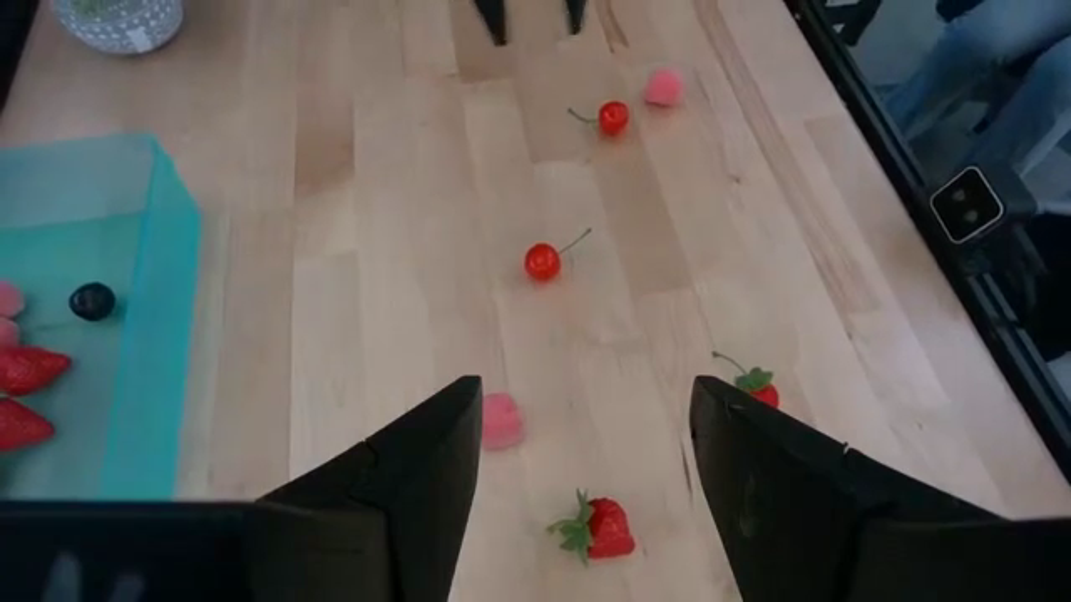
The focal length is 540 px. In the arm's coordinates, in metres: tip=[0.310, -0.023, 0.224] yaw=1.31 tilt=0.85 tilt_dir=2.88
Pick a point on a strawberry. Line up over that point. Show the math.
Strawberry: at (604, 525)
Where the gripper would land: (558, 533)
Error right in the picture ≈ 0.024 m
Error up in the picture ≈ 0.001 m
Picture right, in the arm's axes = (cos(yaw), sin(yaw)) = (cos(1.31), sin(1.31)) = (0.258, 0.966)
Picture up, in the arm's axes = (-sin(yaw), cos(yaw)) = (-0.966, 0.258)
Move = error right · picture right + error up · picture up = 0.024 · (0.258, 0.966) + 0.001 · (-0.966, 0.258) = (0.005, 0.023) m
New position = tip + move = (0.310, -0.023) + (0.005, 0.023) = (0.315, 0.000) m
Distance to move = √(0.005² + 0.023²) = 0.024 m
Already lined up (within 0.02 m)? 0.024 ≥ 0.02, so no
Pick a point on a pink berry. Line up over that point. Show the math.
Pink berry: at (499, 417)
Where the gripper would land: (558, 533)
Error right in the picture ≈ -0.035 m
Error up in the picture ≈ 0.062 m
Picture right, in the arm's axes = (cos(yaw), sin(yaw)) = (cos(1.31), sin(1.31)) = (0.258, 0.966)
Picture up, in the arm's axes = (-sin(yaw), cos(yaw)) = (-0.966, 0.258)
Move = error right · picture right + error up · picture up = -0.035 · (0.258, 0.966) + 0.062 · (-0.966, 0.258) = (-0.069, -0.018) m
New position = tip + move = (0.310, -0.023) + (-0.069, -0.018) = (0.241, -0.041) m
Distance to move = √((-0.069)² + (-0.018)²) = 0.071 m
Already lined up (within 0.02 m)? 0.071 ≥ 0.02, so no
